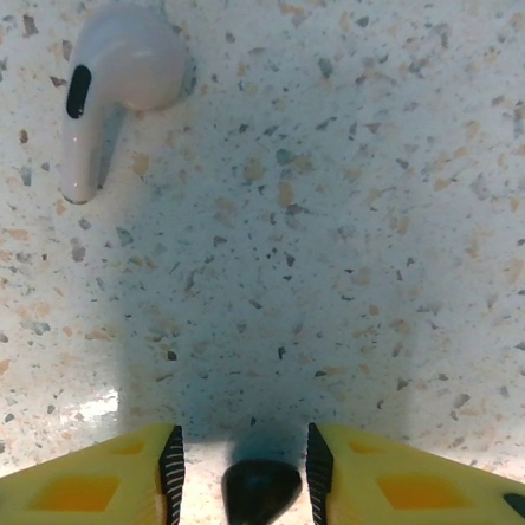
If a wiper moved rightward across the whole photo, which would it pass later, the pale earbud at (111, 77) or the black earbud at (254, 498)?
the black earbud
Would shifting the black earbud at (254, 498) to the right, in the camera's view, reduce its clearance from the pale earbud at (111, 77)?
no
